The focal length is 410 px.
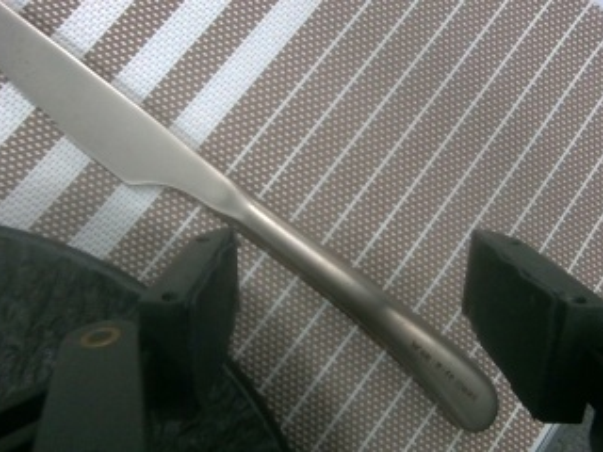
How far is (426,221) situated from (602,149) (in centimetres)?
7.4

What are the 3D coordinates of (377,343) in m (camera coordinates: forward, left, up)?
(0.134, -0.025, -0.039)

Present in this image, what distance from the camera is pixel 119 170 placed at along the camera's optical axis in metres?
0.128

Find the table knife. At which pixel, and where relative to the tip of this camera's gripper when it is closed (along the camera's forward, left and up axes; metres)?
(198, 189), offset (0.016, 0.044, 0.018)

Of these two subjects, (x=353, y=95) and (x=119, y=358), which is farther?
(x=353, y=95)

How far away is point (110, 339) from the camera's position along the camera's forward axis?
6.5 cm

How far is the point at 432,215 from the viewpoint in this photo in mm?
139

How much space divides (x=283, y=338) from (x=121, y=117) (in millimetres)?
86

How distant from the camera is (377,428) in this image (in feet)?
0.437

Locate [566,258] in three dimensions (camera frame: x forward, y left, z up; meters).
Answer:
(0.143, -0.095, -0.012)

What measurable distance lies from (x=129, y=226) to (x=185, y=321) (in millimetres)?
73

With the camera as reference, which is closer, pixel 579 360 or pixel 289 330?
pixel 579 360

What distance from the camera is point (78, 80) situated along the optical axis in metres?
0.128

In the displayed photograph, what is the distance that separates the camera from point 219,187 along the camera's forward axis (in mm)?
128

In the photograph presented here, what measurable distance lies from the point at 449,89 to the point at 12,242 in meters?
0.139

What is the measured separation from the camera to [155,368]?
0.068 m

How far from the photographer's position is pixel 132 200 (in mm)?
129
